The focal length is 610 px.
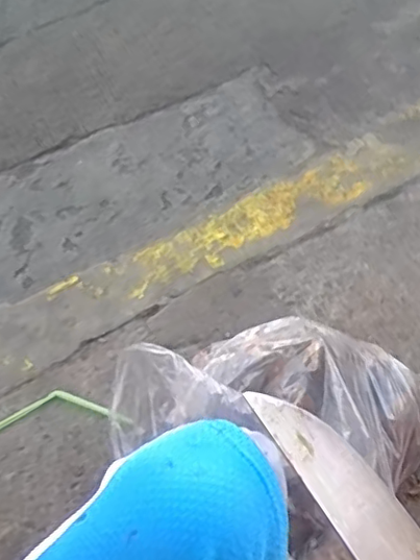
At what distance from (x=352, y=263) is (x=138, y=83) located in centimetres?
89.2

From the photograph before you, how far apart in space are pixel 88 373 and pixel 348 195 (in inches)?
19.32

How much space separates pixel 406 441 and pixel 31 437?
0.522 metres

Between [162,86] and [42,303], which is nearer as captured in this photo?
[42,303]

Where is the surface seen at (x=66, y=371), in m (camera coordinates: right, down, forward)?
(-0.201, 0.132, 0.940)

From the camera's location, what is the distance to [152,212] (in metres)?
1.375

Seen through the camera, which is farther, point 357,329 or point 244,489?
point 357,329

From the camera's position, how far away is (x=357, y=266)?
2.990ft

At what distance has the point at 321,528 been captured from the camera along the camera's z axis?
619 millimetres

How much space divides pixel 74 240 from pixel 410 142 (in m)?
0.745

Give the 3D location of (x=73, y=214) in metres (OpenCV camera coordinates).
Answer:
(-0.288, -0.146, 1.412)

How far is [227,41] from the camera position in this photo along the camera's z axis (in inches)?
61.18

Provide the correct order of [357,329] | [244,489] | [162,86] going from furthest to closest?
[162,86]
[357,329]
[244,489]

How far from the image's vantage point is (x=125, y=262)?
3.369 feet

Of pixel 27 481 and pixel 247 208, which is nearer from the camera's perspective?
pixel 27 481

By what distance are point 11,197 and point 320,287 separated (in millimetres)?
849

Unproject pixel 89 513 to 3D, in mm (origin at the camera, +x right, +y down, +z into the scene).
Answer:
(-69, 138, 381)

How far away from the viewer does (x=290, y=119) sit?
1.416 metres

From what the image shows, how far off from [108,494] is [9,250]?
1.104m

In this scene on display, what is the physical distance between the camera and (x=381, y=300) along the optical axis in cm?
86.5

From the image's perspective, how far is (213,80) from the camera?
1.495 metres

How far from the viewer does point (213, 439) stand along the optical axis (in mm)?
383

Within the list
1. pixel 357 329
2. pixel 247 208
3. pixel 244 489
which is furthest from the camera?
pixel 247 208
